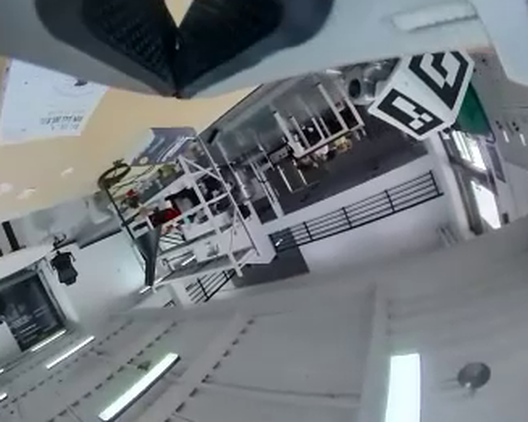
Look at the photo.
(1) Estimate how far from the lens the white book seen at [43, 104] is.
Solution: ~0.28 m
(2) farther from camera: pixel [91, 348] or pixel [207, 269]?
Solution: pixel [91, 348]
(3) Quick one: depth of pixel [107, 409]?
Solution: ~1.67 m
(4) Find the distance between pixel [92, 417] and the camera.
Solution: ~1.98 m
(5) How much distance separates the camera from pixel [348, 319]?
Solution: ~2.70 m
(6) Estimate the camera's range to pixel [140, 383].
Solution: ~2.05 m
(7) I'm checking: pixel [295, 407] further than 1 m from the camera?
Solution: yes
